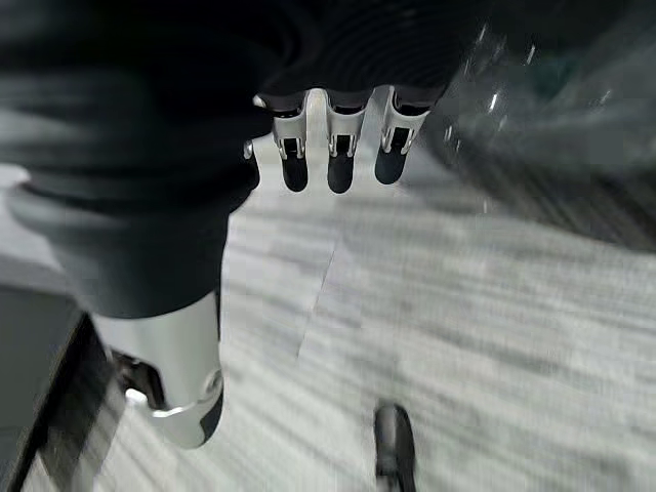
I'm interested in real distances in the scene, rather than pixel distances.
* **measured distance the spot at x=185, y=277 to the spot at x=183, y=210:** 18 millimeters
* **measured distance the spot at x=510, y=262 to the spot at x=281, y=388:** 503 millimeters
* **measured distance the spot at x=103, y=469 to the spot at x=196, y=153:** 1220 millimeters
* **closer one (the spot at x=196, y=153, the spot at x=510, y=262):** The spot at x=196, y=153
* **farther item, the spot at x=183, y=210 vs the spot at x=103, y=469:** The spot at x=103, y=469
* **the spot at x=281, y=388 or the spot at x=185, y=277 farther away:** The spot at x=281, y=388
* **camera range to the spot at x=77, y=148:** 60 millimeters
